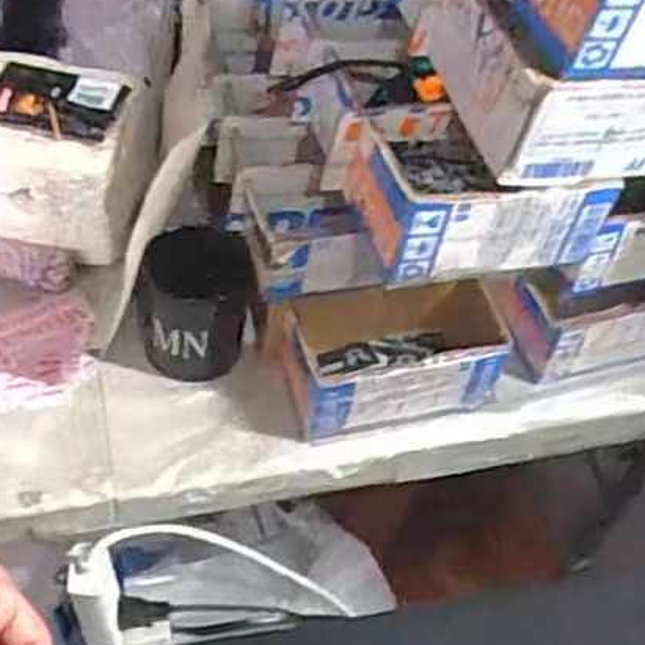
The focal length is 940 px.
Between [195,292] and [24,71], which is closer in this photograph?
[195,292]

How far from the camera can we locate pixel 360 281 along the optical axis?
70.3cm

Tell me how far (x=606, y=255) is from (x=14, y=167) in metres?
0.464

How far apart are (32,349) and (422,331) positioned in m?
0.321

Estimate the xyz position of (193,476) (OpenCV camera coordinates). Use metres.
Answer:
(-0.094, 0.111, 0.696)

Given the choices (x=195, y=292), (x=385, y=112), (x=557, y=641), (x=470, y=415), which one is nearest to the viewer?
(x=557, y=641)

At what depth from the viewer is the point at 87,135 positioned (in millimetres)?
752

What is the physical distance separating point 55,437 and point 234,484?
138 mm

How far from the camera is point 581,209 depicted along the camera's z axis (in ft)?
1.984

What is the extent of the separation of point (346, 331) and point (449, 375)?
3.61 inches

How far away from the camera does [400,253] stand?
586 mm

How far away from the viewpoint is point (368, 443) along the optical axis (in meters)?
0.735

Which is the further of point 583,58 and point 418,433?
point 418,433

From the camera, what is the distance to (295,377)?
730 millimetres

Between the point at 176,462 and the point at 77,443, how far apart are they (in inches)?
2.97

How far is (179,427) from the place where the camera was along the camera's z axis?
72.7cm

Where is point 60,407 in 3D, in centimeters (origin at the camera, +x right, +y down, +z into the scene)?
(-20.0, 6.4, 72.2)

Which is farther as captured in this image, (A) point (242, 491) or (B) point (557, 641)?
(A) point (242, 491)

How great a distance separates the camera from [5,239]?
31.12 inches

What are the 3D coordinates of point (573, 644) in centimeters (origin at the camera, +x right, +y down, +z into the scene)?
(12.2, 15.6, 47.8)

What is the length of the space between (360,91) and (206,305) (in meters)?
0.193

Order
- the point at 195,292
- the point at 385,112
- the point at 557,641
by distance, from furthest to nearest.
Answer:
1. the point at 195,292
2. the point at 385,112
3. the point at 557,641

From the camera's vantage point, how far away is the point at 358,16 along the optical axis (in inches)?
27.76
